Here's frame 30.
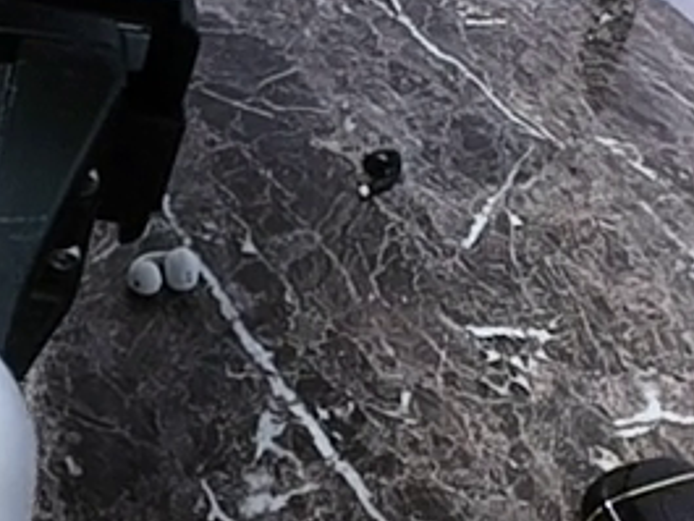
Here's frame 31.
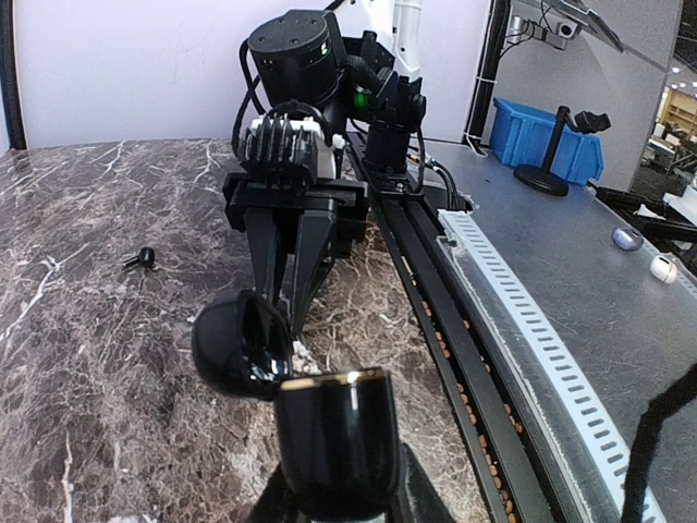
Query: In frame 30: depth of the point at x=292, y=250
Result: ~37.4 cm
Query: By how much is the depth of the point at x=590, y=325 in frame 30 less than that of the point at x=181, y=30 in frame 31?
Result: 17.3 cm
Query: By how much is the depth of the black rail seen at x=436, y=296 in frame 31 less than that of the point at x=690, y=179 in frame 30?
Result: 19.6 cm
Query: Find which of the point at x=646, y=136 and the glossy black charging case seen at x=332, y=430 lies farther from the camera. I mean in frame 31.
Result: The point at x=646, y=136
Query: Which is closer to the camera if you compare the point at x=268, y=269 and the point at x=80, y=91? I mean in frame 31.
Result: The point at x=268, y=269
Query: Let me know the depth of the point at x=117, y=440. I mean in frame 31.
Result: ~17.3 cm
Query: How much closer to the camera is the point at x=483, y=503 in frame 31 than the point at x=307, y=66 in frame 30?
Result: 33.6 cm
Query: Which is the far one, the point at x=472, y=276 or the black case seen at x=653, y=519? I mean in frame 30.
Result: The point at x=472, y=276
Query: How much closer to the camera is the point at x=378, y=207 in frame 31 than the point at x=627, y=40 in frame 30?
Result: 21.8 cm
